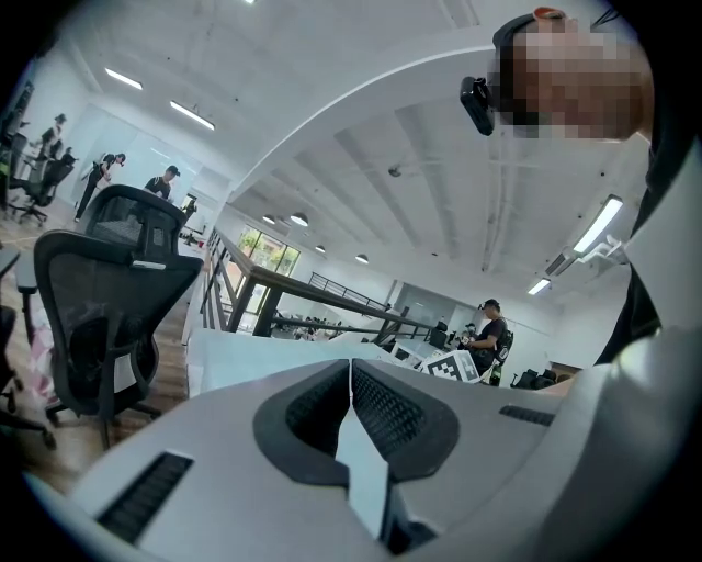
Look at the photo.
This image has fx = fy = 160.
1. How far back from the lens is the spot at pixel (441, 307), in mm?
5382 millimetres, roughly.
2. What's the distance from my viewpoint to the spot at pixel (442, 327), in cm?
About 350.0 centimetres.
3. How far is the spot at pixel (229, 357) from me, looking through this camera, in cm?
It's roughly 44.6 centimetres from the lens.
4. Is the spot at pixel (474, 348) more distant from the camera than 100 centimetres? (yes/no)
Yes.
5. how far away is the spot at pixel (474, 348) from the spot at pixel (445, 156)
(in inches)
That's roughly 129.1 inches.
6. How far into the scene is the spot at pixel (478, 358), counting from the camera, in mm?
1955 millimetres from the camera.
